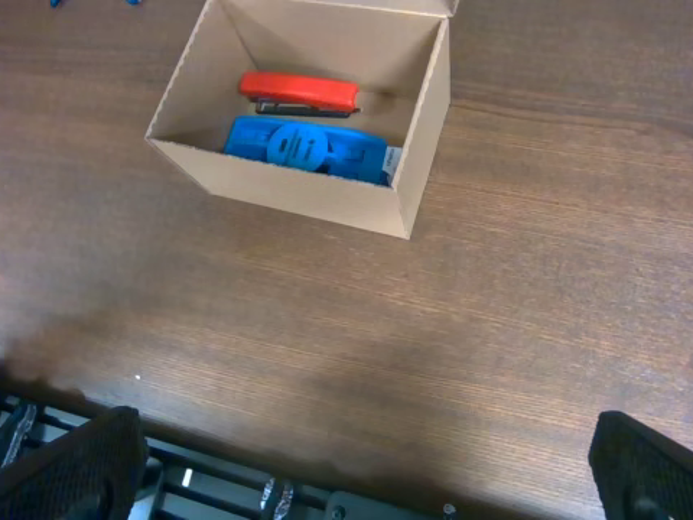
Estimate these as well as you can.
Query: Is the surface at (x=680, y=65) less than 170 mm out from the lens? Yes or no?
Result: no
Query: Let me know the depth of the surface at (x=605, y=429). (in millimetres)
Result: Depth: 88 mm.
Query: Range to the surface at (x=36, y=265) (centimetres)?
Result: The depth is 46.2 cm.
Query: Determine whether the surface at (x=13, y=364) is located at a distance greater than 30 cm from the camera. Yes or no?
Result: yes
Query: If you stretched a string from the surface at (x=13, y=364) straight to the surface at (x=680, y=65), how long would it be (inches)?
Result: ~25.3 in
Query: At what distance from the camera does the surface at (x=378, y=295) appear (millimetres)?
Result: Close to 382 mm.
